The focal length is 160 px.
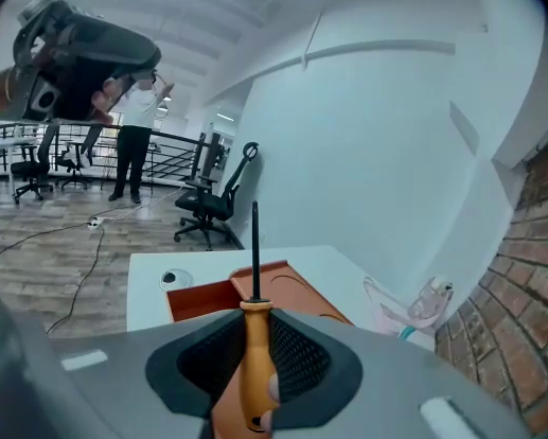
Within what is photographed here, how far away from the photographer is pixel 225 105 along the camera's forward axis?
3.402 metres

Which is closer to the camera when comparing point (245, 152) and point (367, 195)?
point (367, 195)

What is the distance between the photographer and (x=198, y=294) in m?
0.218

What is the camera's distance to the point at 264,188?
1.525 metres

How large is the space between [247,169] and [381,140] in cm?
136.7

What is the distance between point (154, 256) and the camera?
0.296 m

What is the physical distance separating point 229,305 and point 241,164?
1.375 metres

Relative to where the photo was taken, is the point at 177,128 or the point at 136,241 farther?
the point at 177,128

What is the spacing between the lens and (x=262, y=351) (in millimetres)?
90

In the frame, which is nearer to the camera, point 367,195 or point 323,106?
point 367,195

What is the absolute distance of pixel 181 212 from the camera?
2104 millimetres

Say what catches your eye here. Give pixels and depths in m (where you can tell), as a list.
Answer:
- black shaft [254,247]
- container [287,281]: 0.292 m

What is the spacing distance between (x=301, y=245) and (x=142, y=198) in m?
2.403

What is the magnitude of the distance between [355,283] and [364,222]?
0.418 m

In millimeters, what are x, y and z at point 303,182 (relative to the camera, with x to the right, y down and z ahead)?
(220, -271, 1170)

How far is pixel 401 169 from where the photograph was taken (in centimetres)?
69.2

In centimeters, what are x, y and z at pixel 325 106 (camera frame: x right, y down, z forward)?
(39.4, -83.6, 104.3)

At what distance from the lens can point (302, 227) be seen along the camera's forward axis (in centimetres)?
114.5
